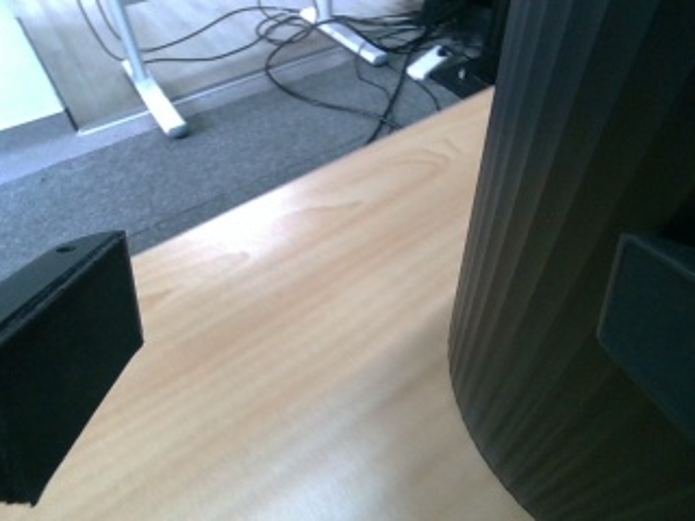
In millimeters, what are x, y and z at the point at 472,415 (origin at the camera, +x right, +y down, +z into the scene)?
(56, 70, 211)

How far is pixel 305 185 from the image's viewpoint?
0.334 metres

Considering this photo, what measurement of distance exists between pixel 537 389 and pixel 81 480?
0.196 metres

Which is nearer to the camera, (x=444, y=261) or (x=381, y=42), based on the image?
(x=444, y=261)

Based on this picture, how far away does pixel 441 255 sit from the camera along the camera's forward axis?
29.2 cm

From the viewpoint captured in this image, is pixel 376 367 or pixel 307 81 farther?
pixel 307 81

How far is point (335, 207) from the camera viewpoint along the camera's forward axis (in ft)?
1.049

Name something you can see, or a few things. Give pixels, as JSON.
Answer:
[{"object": "ribbed bucket", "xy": [578, 163]}]

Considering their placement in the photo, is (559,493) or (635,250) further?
(559,493)

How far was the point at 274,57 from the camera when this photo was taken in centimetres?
171.0

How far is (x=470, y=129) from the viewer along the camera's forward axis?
1.237 feet

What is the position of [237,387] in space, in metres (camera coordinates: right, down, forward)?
(-0.055, 0.064, 0.235)

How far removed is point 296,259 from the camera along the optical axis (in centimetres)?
29.0

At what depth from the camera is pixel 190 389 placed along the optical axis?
9.23 inches

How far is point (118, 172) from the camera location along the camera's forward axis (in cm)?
129.7

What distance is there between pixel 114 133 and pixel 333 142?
0.672m

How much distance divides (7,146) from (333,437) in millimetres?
1540

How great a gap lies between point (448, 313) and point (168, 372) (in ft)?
0.502
